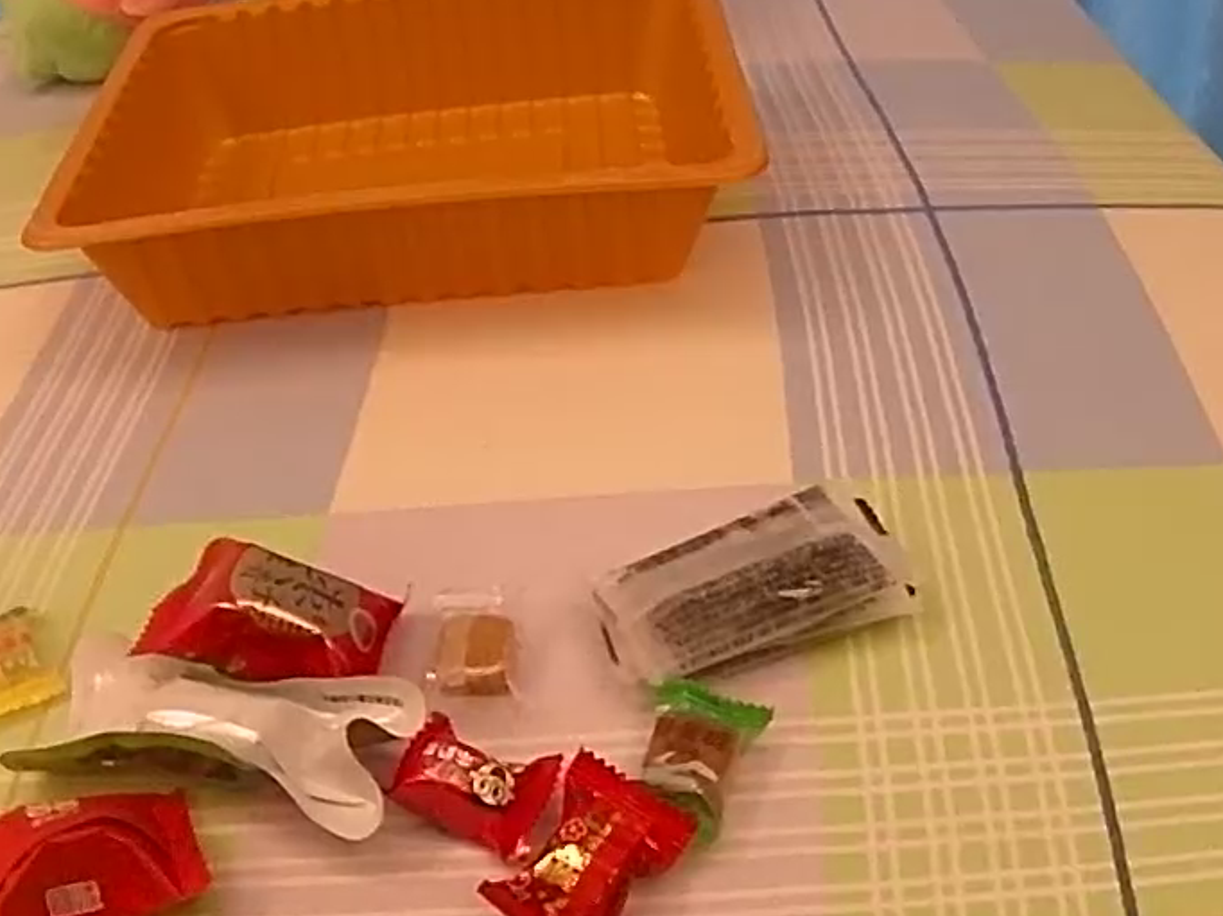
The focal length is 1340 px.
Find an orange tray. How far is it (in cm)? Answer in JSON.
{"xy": [542, 128], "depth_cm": 59.1}
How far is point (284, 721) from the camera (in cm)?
32.7
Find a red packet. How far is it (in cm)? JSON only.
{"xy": [253, 612], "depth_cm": 34.1}
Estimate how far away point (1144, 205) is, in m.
0.530
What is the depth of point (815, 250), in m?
0.515
